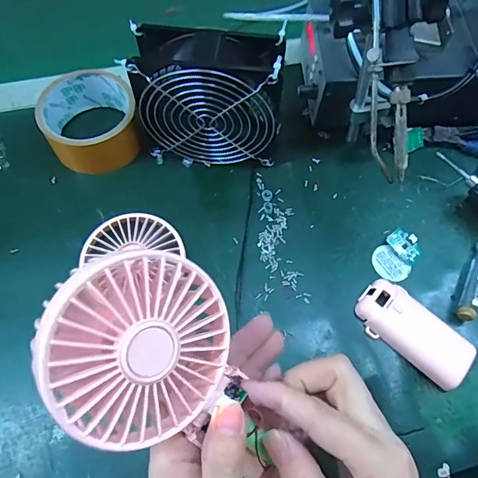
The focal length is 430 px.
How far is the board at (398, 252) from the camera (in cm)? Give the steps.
Opposite edges: (406, 232), (382, 278)
True size ≈ 4.6 cm
Size in pixels = √((406 - 382)² + (278 - 232)²) = 52 px
Distance = focal length · true size / size in pixels = 430 · 4.6 / 52 = 38.0 cm
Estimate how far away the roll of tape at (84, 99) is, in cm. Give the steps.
Opposite edges: (34, 113), (135, 113)
True size ≈ 9.6 cm
Size in pixels = 135 - 34 = 101 px
Distance = focal length · true size / size in pixels = 430 · 9.6 / 101 = 40.9 cm
